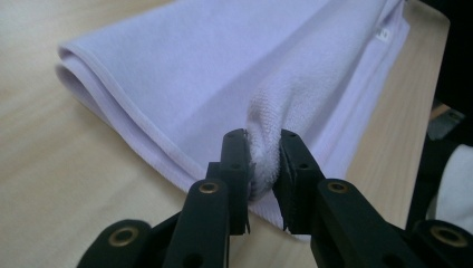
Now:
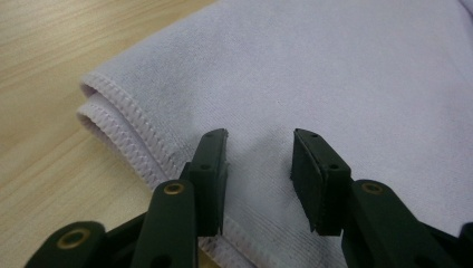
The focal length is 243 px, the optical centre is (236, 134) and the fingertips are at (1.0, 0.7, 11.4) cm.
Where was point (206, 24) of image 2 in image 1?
[157, 20]
